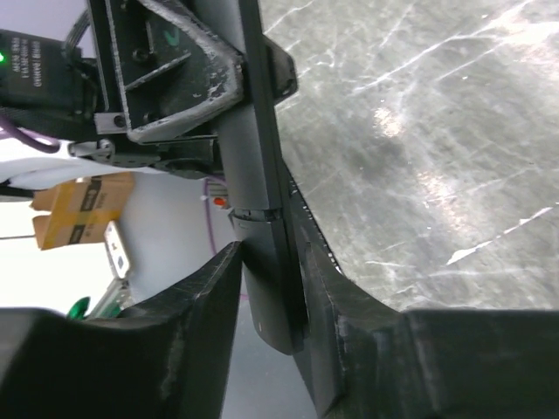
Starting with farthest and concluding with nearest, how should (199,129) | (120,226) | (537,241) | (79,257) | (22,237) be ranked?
(22,237), (79,257), (120,226), (537,241), (199,129)

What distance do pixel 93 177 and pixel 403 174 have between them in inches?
22.50

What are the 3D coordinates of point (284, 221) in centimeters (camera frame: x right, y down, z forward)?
(-0.1, 0.5, 12.9)

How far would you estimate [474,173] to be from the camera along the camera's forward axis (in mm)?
287

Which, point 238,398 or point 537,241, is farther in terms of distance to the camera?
point 238,398

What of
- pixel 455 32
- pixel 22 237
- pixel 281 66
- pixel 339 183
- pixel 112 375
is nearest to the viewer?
pixel 112 375

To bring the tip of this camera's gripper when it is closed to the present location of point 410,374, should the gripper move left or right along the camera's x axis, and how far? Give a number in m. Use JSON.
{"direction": "right", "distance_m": 0.017}

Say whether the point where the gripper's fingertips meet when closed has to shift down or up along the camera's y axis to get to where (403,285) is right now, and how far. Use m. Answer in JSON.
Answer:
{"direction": "down", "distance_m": 0.056}

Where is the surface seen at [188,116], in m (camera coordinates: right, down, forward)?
(-0.039, -0.036, 0.137)

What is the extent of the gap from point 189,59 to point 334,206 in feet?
0.889

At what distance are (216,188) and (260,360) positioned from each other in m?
0.252

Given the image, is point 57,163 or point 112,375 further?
point 57,163

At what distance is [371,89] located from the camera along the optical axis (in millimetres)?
352

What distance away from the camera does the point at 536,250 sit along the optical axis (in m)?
0.258

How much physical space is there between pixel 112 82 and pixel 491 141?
0.277m

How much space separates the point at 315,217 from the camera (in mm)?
401

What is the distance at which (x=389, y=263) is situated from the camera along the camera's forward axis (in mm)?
338

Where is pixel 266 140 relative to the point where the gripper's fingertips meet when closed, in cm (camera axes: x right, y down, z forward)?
(-0.2, -4.3, -2.6)

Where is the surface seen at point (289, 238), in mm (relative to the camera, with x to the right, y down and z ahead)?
(1, 12, 130)

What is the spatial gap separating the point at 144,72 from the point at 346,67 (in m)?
0.263

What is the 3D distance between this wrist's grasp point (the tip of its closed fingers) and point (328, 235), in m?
0.245

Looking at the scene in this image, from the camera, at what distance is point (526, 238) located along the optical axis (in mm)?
262

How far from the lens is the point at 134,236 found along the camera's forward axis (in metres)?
0.716

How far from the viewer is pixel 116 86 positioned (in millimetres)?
175

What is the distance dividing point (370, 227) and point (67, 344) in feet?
1.098

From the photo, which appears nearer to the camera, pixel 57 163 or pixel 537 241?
pixel 537 241

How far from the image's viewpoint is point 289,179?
0.428 meters
